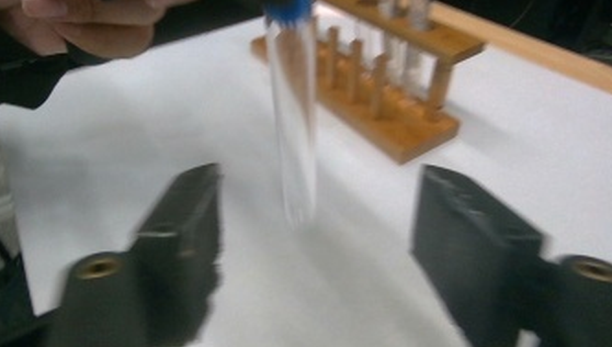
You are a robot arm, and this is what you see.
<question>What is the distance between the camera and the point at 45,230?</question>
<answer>272 mm.</answer>
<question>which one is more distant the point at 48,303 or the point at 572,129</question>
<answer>The point at 572,129.</answer>
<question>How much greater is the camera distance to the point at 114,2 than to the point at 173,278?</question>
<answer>83 mm.</answer>
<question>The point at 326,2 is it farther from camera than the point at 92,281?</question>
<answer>Yes.</answer>
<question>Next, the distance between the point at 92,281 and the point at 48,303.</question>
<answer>220 mm.</answer>
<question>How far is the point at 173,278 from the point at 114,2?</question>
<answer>131 mm.</answer>
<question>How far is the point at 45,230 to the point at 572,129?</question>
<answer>429 mm.</answer>
